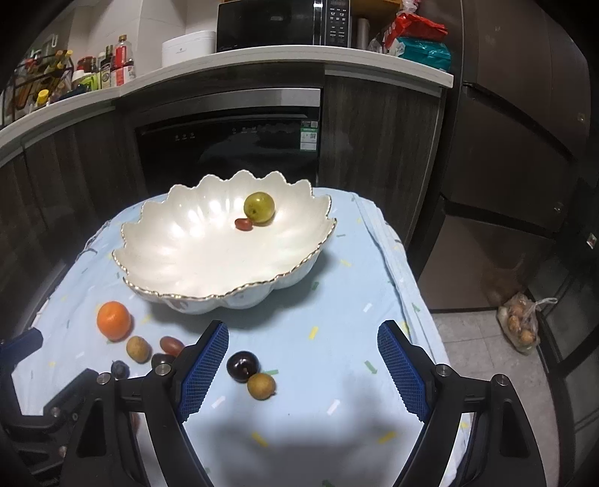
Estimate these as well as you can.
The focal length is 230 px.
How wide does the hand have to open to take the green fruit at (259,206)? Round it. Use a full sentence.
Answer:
The span of the green fruit at (259,206) from edge to edge is 5 cm.
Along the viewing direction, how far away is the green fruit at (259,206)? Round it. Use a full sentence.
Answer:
The z-distance from the camera to the green fruit at (259,206) is 33 cm.
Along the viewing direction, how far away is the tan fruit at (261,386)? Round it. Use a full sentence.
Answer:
The z-distance from the camera to the tan fruit at (261,386) is 16 cm.
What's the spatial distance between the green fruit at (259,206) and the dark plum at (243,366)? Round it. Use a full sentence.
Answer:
Measured point to point, the green fruit at (259,206) and the dark plum are 23 cm apart.
